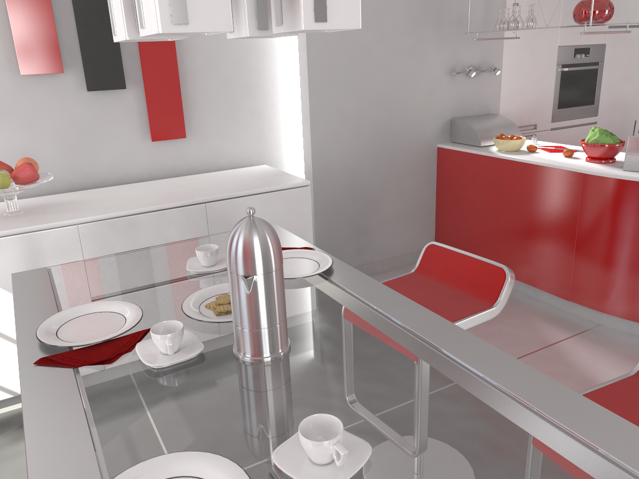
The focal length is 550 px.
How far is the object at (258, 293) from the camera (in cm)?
105.8
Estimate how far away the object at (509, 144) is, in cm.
365.2
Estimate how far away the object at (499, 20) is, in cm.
363.9
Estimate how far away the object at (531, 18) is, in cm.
341.3
